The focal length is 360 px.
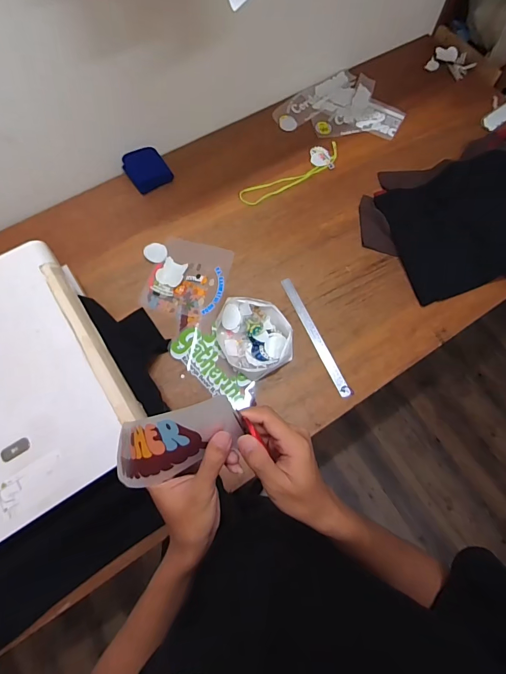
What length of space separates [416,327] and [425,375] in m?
0.885

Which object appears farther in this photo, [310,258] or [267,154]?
[267,154]

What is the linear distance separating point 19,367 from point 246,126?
94.3 cm

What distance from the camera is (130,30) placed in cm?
85.9

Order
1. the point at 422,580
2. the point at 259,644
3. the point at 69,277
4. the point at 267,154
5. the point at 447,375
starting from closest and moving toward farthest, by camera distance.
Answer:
the point at 422,580 < the point at 259,644 < the point at 69,277 < the point at 267,154 < the point at 447,375

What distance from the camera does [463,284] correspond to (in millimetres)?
967

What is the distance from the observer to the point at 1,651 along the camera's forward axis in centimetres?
65.1

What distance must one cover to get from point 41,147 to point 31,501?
83.8 cm

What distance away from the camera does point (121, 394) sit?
2.190 ft

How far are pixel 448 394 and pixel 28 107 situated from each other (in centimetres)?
183.1

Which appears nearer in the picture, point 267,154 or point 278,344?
point 278,344

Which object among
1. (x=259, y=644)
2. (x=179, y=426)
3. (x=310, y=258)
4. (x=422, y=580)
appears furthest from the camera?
(x=310, y=258)

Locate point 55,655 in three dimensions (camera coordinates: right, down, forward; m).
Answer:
(-0.683, 1.101, 1.240)

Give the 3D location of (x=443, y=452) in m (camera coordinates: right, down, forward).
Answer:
(0.837, 0.511, 1.579)

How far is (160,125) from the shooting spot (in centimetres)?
103.7

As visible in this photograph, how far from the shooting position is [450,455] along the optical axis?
5.240ft

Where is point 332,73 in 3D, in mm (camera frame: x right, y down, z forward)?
(265, -881, 1197)

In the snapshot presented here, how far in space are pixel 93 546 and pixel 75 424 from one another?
0.901ft

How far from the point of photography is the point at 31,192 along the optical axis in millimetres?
963

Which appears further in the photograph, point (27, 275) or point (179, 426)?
point (27, 275)

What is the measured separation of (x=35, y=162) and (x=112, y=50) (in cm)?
33.5

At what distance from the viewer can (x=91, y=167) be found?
1014mm

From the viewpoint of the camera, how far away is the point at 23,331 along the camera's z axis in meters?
0.698
